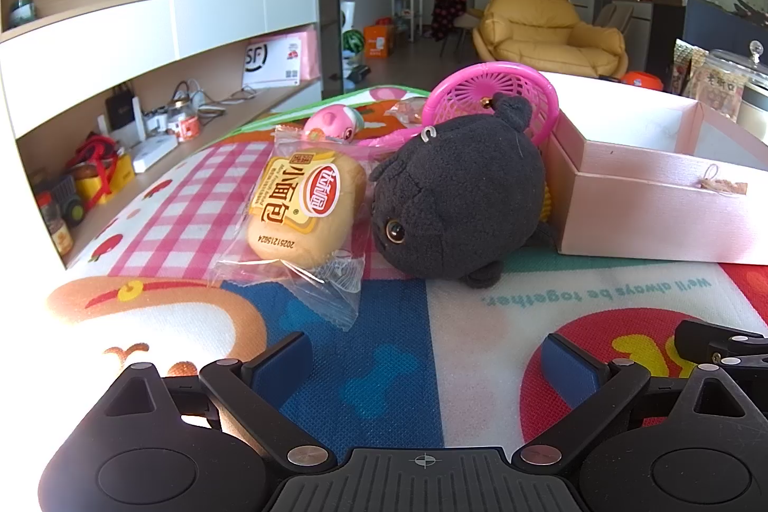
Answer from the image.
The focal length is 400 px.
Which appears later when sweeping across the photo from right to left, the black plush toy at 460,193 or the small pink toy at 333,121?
the small pink toy
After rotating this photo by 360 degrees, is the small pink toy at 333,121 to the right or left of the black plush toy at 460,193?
left
